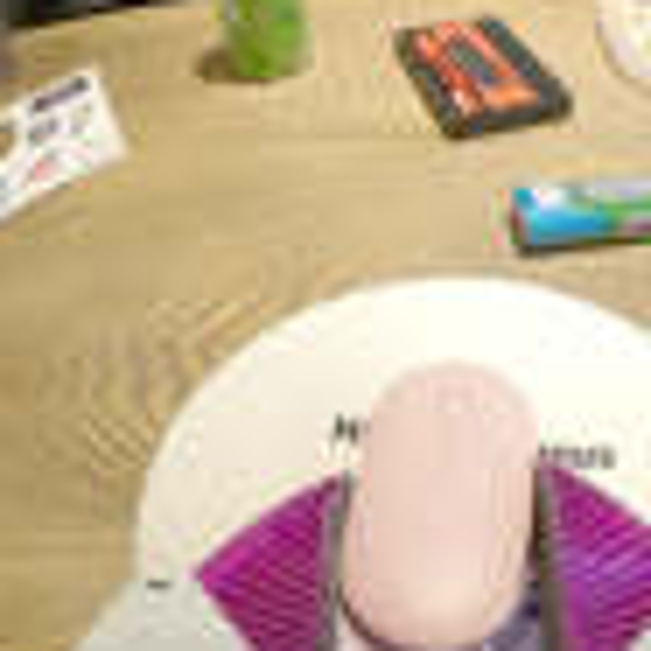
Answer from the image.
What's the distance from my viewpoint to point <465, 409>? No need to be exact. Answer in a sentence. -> It's about 158 millimetres away.
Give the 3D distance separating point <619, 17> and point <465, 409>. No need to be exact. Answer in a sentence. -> They're about 353 millimetres apart.
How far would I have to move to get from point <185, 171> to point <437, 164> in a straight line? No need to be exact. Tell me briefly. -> Around 143 millimetres, point to point.
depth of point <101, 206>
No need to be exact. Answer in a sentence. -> The camera is 330 millimetres from point <101, 206>.
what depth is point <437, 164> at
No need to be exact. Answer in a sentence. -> It's about 311 millimetres away.
